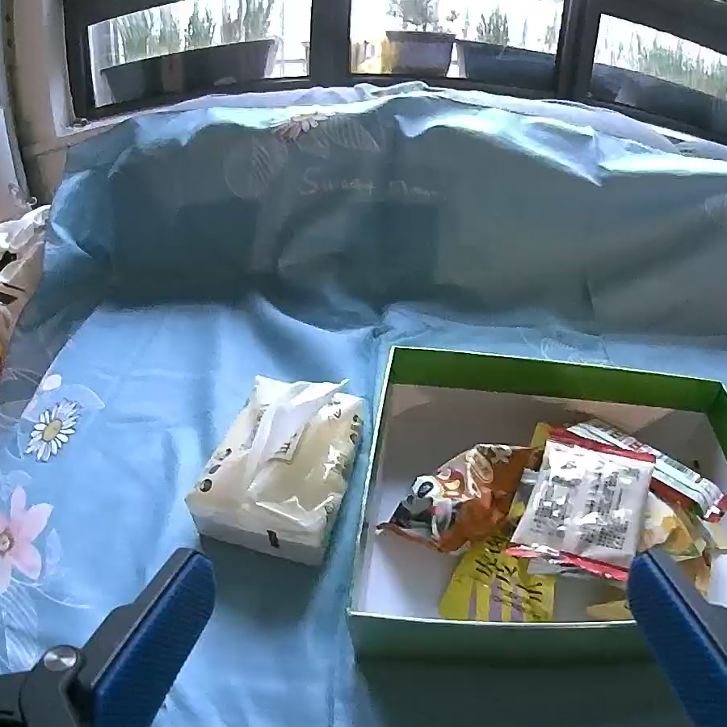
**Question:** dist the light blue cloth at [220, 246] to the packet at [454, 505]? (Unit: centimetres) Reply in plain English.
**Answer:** 41.9 cm or so.

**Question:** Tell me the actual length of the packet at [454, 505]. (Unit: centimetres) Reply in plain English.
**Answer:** It's about 9.3 cm long.

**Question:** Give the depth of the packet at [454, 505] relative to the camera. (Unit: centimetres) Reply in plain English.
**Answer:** Roughly 27.5 cm from the viewpoint.

